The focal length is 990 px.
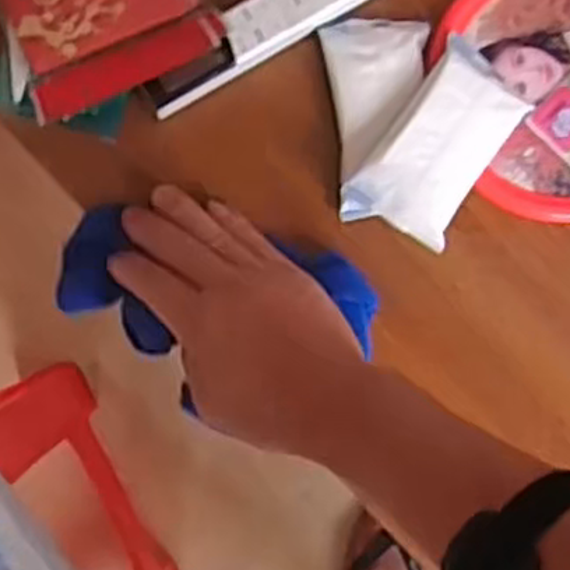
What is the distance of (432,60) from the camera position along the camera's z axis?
0.55m

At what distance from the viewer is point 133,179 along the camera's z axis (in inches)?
21.72

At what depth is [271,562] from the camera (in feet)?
3.91

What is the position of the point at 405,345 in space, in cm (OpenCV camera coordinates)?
(6.8, 3.4, 55.6)

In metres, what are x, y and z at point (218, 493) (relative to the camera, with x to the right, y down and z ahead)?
(-0.080, 0.254, 1.211)

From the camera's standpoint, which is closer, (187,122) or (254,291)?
(254,291)

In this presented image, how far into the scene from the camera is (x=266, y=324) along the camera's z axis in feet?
1.54

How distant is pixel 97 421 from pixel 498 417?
2.596 feet

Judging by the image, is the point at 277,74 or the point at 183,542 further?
the point at 183,542

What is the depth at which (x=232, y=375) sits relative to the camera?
0.47 metres

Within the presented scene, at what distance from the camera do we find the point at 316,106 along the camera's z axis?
21.84 inches

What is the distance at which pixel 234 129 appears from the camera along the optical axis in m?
0.56

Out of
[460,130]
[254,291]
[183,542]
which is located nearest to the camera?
[254,291]

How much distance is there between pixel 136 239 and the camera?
527mm

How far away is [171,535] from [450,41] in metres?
0.87

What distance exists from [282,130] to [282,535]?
729mm

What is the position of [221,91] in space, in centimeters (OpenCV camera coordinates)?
(-3.5, -10.7, 55.4)

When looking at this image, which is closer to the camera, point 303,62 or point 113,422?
point 303,62

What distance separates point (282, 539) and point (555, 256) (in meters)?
0.71

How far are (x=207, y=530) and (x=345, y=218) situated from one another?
0.78 meters

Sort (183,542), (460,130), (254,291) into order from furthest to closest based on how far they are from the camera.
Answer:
(183,542) → (460,130) → (254,291)

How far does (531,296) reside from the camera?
0.57 metres

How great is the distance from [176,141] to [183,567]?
2.708 ft
